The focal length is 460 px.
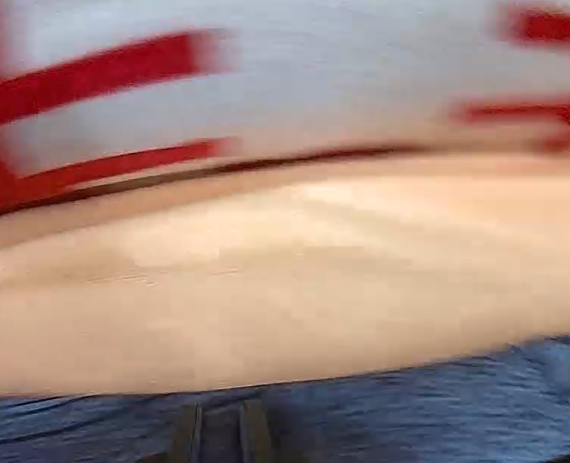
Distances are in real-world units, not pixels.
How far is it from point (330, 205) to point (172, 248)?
1.70 inches

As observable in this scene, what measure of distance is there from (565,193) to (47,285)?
160 mm

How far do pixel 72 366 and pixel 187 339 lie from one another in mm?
36

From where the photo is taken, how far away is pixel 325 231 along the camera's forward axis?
0.399ft

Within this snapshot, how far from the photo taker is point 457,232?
122mm

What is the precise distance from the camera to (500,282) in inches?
4.80

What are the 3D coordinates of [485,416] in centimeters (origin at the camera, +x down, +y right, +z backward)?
(5.0, 5.9, -11.7)

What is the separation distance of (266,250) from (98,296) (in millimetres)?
49

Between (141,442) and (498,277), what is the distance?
0.11 metres

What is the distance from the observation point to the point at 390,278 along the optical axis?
4.79 inches

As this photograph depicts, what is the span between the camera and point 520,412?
0.385 feet

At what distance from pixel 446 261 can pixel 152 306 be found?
0.266 feet

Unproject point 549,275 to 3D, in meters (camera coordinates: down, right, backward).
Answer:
(0.010, 0.079, -0.122)

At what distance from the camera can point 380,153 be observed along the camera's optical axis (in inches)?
4.97

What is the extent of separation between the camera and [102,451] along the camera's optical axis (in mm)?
114

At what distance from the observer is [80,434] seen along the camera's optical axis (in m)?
0.12

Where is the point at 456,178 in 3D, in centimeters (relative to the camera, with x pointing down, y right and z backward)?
(-1.6, 4.9, -12.5)

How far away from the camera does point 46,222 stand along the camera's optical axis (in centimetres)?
12.4
